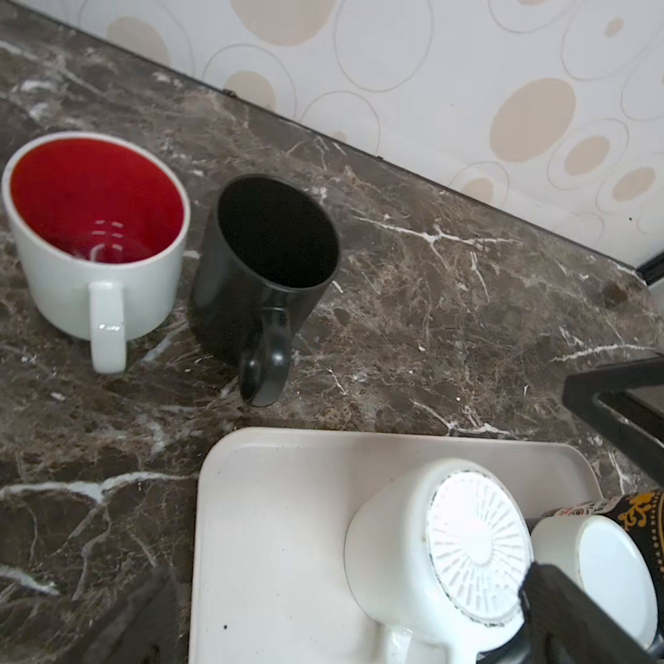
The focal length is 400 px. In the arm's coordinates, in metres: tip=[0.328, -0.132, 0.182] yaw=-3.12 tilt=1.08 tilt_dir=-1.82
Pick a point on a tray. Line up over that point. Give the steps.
Tray: pixel (283, 638)
Where the gripper would land: (211, 615)
Offset right in the picture: about 0.043 m
Offset up in the picture: about -0.011 m
Picture right, in the arm's axes = (cos(yaw), sin(yaw)) = (cos(-3.12), sin(-3.12)) = (-1.000, -0.022)
Picture up, in the arm's axes = (-sin(yaw), cos(yaw)) = (0.022, -1.000)
Move = offset right * picture right + offset up * picture up = 0.043 * (-1.000, -0.022) + (-0.011) * (0.022, -1.000) = (-0.043, 0.010) m
New position = tip + move = (0.328, -0.132) + (-0.043, 0.010) = (0.285, -0.122) m
Distance to move = sqrt((-0.043)^2 + 0.010^2) = 0.044 m
Already lined up (within 0.02 m)? 0.044 >= 0.02, so no
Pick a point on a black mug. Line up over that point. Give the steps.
Black mug: pixel (271, 251)
Where the gripper would land: (211, 615)
Offset right in the picture: about -0.002 m
Offset up in the picture: about 0.211 m
Picture right, in the arm's axes = (cos(yaw), sin(yaw)) = (cos(-3.12), sin(-3.12)) = (-1.000, -0.022)
Picture up, in the arm's axes = (-sin(yaw), cos(yaw)) = (0.022, -1.000)
Move = offset right * picture right + offset up * picture up = -0.002 * (-1.000, -0.022) + 0.211 * (0.022, -1.000) = (0.007, -0.211) m
New position = tip + move = (0.328, -0.132) + (0.007, -0.211) = (0.335, -0.343) m
Distance to move = sqrt(0.007^2 + (-0.211)^2) = 0.211 m
Already lined up (within 0.02 m)? 0.211 >= 0.02, so no
